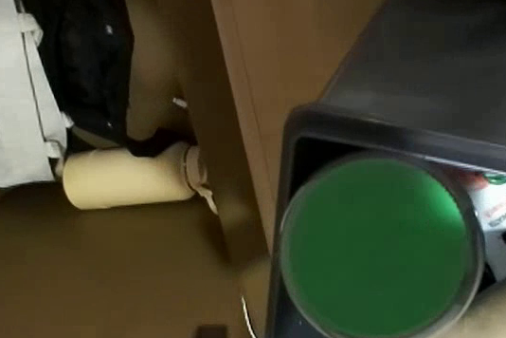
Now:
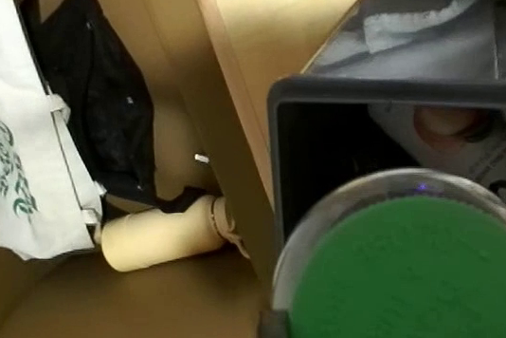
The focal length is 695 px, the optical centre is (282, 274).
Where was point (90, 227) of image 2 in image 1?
[52, 160]
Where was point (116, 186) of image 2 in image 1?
[84, 120]
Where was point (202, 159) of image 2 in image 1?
[179, 102]
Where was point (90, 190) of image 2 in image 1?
[56, 121]
